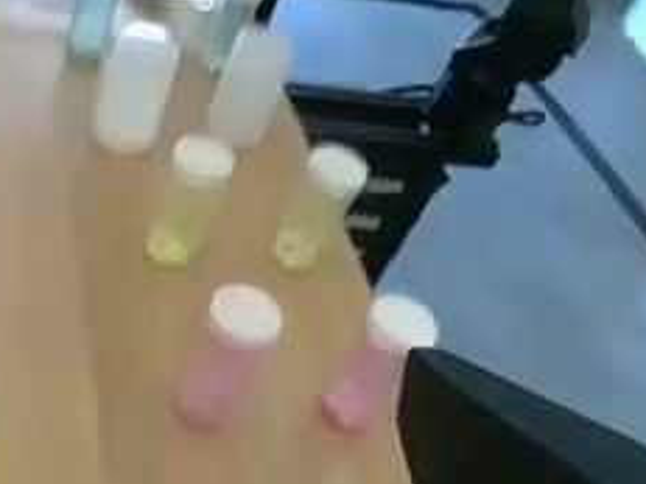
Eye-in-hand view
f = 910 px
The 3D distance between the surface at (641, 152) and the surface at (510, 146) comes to 1.6 feet.
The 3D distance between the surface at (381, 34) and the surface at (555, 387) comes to 4.5 feet.
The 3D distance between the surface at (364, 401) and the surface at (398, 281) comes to 5.7 feet.
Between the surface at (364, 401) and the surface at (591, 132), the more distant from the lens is the surface at (591, 132).
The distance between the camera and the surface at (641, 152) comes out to 9.8 feet.
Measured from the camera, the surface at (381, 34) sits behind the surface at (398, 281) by 2.8 feet.
